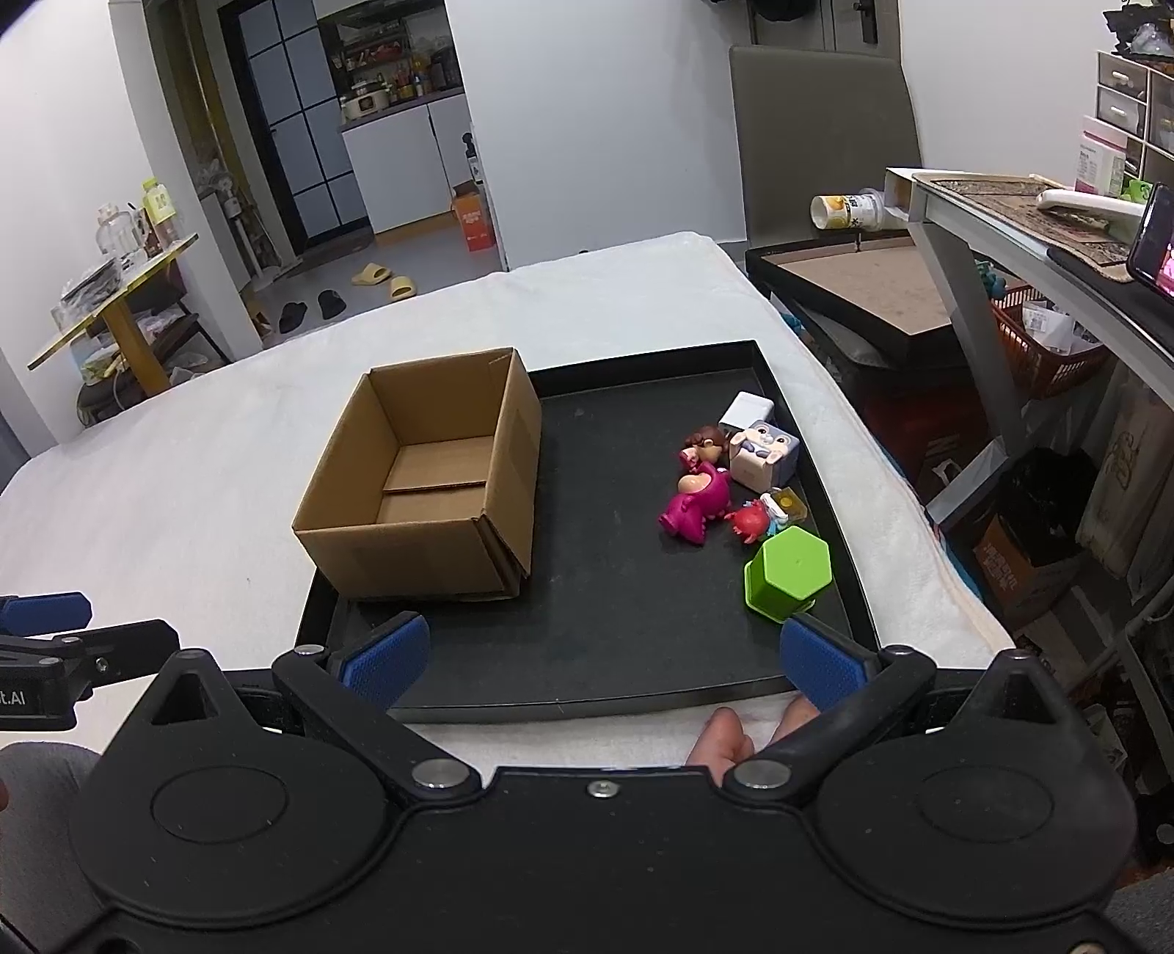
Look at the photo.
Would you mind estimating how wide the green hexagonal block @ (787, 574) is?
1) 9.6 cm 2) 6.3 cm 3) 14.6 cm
2)
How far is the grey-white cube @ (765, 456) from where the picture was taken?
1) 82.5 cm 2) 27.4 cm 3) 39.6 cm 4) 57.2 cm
3)
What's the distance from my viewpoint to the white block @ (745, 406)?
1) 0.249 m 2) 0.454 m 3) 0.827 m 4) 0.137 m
2)
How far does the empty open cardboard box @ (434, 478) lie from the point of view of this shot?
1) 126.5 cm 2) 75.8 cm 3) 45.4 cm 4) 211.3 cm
3)
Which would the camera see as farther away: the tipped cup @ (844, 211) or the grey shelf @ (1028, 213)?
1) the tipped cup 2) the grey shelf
1)
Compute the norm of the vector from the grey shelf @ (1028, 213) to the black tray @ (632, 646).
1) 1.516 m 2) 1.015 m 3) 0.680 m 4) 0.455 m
4)
